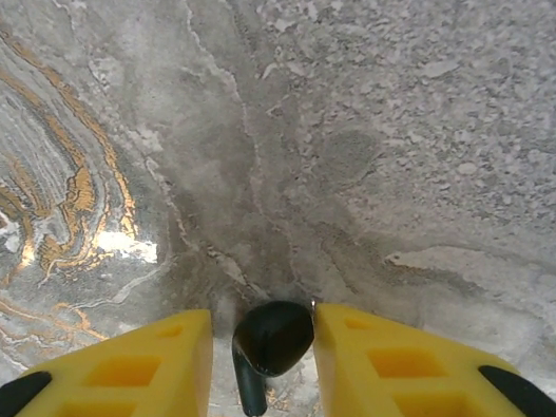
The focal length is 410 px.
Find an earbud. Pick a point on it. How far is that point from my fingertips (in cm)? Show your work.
Where the fingertips would meet: pixel (263, 325), depth ≈ 9.3 cm
Earbud: pixel (273, 337), depth ≈ 8.5 cm
Forward = object depth - fingertip depth = 8.5 - 9.3 = -0.8 cm
Right of the fingertips ≈ 0.2 cm
Down from the fingertips ≈ -0.1 cm
Distance = √(forward² + right² + down²) = √((-0.8)² + 0.2² + (-0.1)²) = 0.8 cm
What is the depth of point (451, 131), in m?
0.079
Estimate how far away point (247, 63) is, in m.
0.078
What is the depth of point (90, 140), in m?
0.086
